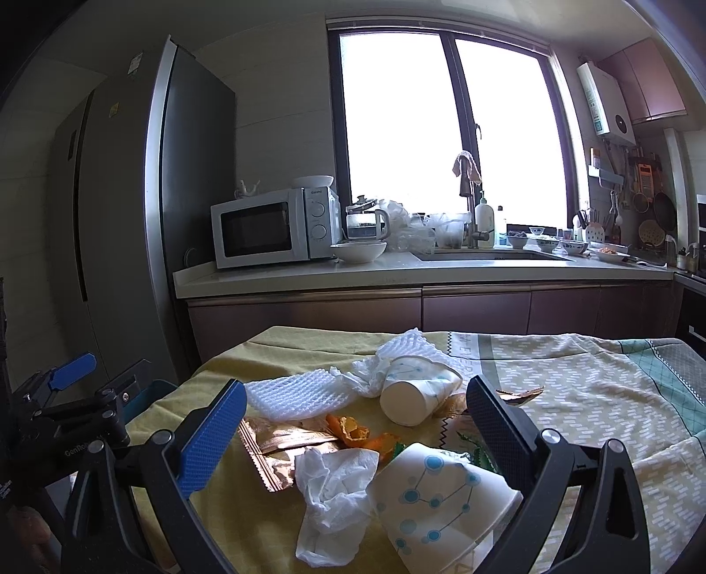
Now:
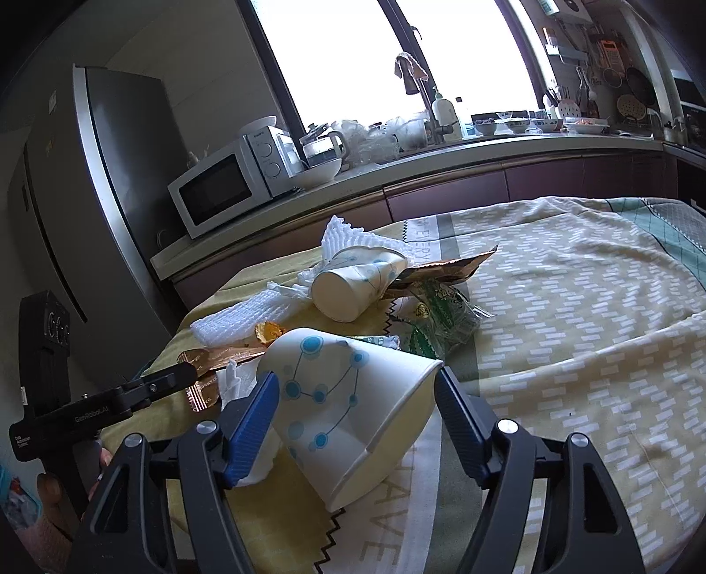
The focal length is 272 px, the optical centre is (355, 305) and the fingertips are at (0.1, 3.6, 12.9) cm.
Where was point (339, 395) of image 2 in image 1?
[452, 503]
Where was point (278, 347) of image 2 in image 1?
[404, 460]
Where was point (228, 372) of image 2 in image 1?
[310, 459]
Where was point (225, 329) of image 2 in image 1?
[292, 407]
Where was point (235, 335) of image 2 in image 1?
[300, 415]
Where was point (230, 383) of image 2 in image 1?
[316, 471]
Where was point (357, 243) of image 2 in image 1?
[422, 355]
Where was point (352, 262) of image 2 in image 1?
[420, 374]
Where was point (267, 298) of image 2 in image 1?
[323, 380]
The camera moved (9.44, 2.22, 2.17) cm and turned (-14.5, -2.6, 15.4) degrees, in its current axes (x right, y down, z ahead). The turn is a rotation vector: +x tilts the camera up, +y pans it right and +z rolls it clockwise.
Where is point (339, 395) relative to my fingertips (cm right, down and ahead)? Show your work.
Same point in image 1: (452, 503)
Lens distortion: too large to triangulate
Estimated depth ≈ 11.4 cm
Right of the camera = (x - centre x) × depth / focal length = (339 - 355) × 11.4 / 272 = -0.7 cm
Down from the camera = (y - centre y) × depth / focal length = (395 - 305) × 11.4 / 272 = 3.8 cm
Offset = (right, down, depth) - fingertips = (-0.7, 3.8, 11.4) - (0.1, 3.6, 12.9) = (-0.8, 0.2, -1.5) cm
Between the fingers? yes
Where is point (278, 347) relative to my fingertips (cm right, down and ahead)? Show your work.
Same point in image 1: (404, 460)
Lens distortion: too large to triangulate
Estimated depth ≈ 13.6 cm
Right of the camera ≈ -4.0 cm
Down from the camera ≈ 2.2 cm
Offset = (right, down, depth) - fingertips = (-4.0, 2.2, 13.6) - (0.1, 3.6, 12.9) = (-4.1, -1.4, 0.7) cm
Between the fingers? maybe
